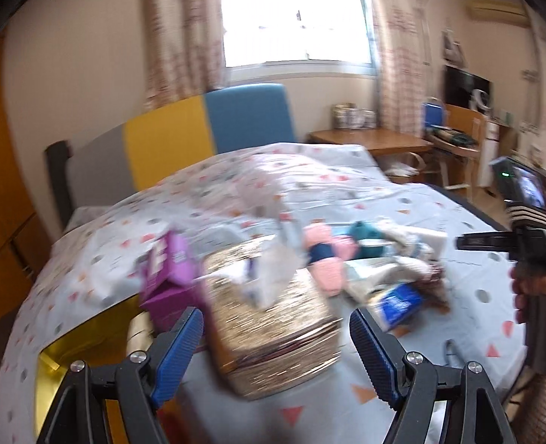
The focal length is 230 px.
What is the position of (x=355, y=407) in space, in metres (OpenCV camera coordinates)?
(0.091, 0.198, 0.178)

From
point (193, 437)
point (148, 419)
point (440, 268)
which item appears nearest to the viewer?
point (148, 419)

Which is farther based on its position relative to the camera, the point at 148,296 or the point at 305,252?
the point at 305,252

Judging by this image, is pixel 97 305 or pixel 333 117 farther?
pixel 333 117

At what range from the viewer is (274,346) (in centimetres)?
17.1

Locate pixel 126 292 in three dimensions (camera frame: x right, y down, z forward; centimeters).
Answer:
(-29.2, 13.2, 37.5)

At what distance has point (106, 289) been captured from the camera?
0.380m

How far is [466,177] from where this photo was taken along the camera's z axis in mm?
1412

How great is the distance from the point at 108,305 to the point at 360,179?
0.727 metres

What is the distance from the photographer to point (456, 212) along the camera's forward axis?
18.34 inches

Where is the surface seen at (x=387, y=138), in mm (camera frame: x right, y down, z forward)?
(606, -460, 1073)

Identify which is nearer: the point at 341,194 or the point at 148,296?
the point at 148,296

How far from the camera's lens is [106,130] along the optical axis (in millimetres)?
945

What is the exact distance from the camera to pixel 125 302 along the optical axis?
0.295 metres

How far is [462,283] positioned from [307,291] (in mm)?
304

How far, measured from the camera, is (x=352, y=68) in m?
1.276

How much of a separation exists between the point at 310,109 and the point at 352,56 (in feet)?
1.917

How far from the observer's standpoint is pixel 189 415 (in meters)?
0.186

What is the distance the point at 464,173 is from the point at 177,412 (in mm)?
2223

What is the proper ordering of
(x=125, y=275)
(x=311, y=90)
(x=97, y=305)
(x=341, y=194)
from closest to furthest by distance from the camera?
(x=97, y=305)
(x=125, y=275)
(x=341, y=194)
(x=311, y=90)

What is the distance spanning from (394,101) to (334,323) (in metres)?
1.531

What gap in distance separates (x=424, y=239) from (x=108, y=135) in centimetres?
119.8

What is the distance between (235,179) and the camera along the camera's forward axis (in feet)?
2.388
